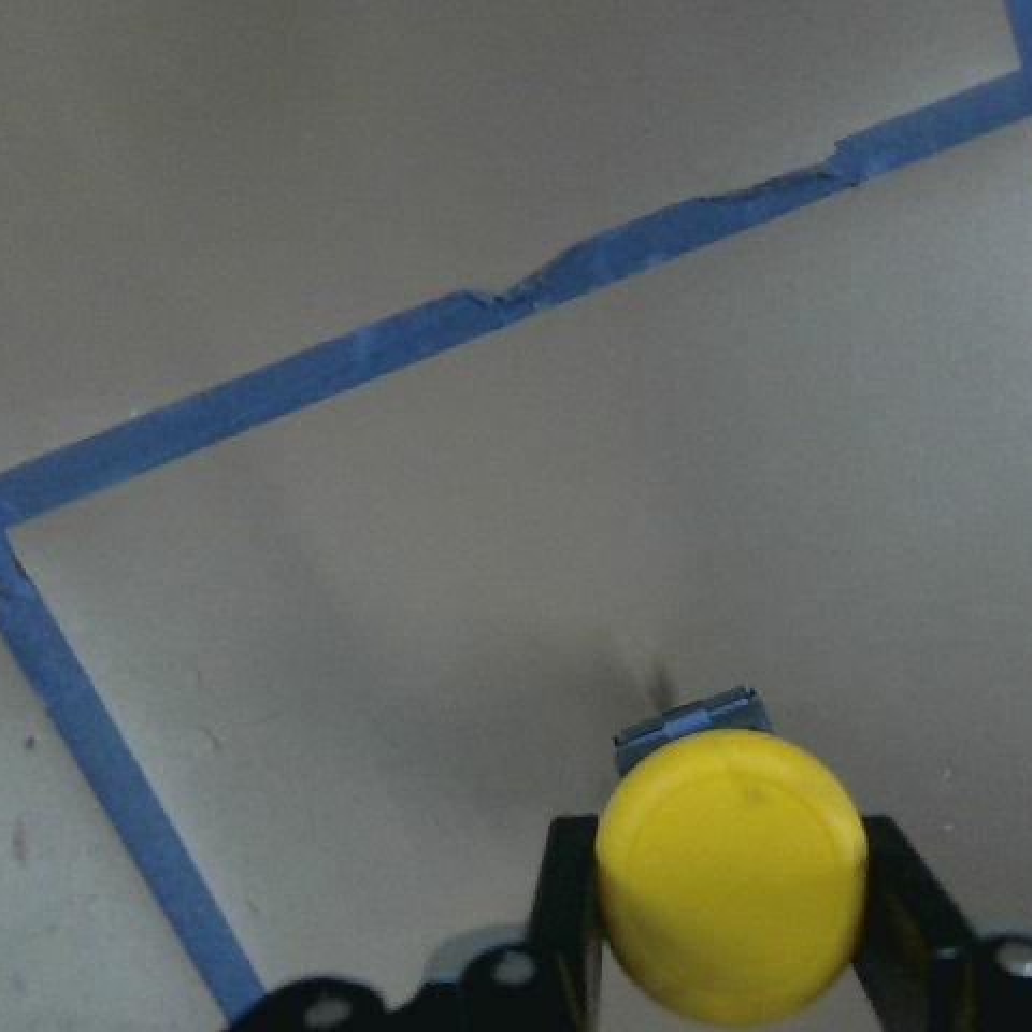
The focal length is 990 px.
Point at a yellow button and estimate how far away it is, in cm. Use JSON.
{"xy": [734, 848], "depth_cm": 14.3}
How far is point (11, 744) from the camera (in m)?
0.198
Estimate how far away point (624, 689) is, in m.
0.223
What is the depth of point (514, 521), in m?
0.211
